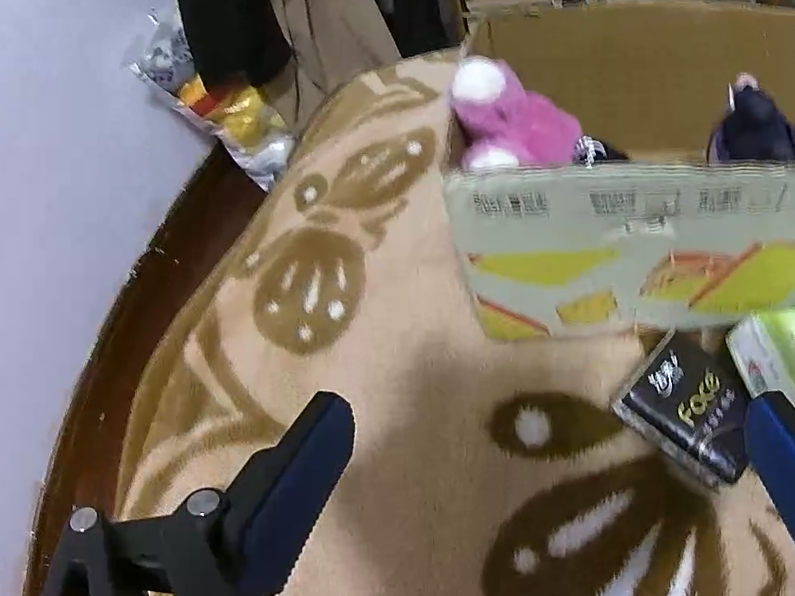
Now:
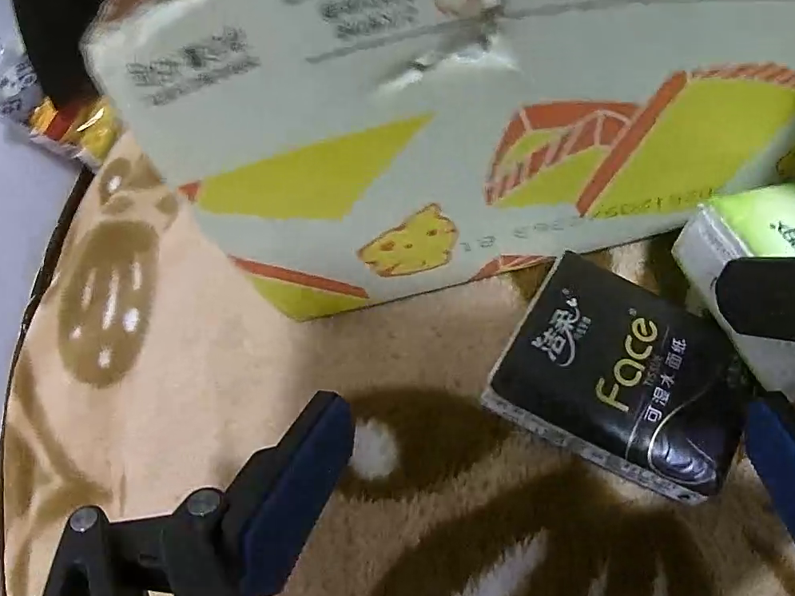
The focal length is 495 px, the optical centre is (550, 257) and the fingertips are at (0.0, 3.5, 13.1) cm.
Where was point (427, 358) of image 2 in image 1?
[578, 376]
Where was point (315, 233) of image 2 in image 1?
[536, 293]
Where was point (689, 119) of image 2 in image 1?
[760, 266]
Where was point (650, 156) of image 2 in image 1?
[735, 282]
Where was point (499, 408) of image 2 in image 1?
[623, 414]
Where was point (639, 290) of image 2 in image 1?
[712, 358]
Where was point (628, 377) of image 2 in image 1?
[697, 406]
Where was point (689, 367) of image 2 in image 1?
[733, 407]
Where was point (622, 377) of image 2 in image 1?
[694, 406]
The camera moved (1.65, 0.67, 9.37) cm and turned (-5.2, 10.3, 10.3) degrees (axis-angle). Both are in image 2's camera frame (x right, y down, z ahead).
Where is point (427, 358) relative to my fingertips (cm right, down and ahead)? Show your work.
In image 1: (578, 376)
Lens distortion: too large to triangulate
Estimated depth ≈ 14.3 cm
Right of the camera ≈ -3.7 cm
Down from the camera ≈ 3.0 cm
Offset = (right, down, depth) - fingertips = (-3.7, 3.0, 14.3) - (0.0, 3.5, 13.1) = (-3.7, -0.5, 1.2) cm
Would the fingertips close on that exact spot? maybe
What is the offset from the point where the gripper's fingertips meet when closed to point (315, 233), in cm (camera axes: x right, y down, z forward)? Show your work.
In image 1: (536, 293)
Lens distortion: too large to triangulate
Estimated depth ≈ 11.2 cm
Right of the camera ≈ -5.8 cm
Down from the camera ≈ -0.6 cm
Offset = (right, down, depth) - fingertips = (-5.8, -0.6, 11.2) - (0.0, 3.5, 13.1) = (-5.8, -4.1, -1.9) cm
Would the fingertips close on that exact spot? no
